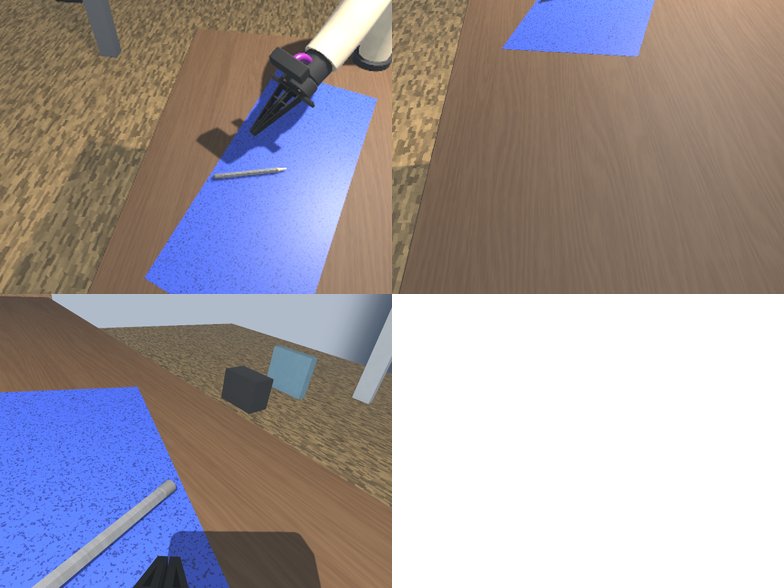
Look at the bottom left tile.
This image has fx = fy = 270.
the pencil near (104,538) depth value: 17 centimeters.
larger camera distance the point at (43,342) or the point at (80,585): The point at (43,342).
distance from the point at (364,574) to the point at (80,585): 17 centimeters.
the point at (345,462) camera depth: 186 centimeters.
which farther the point at (364,574) vs the point at (390,514): The point at (390,514).
range the pencil near (104,538) to the point at (390,514): 22 centimeters.
the point at (233,562) distance to camera: 17 centimeters.
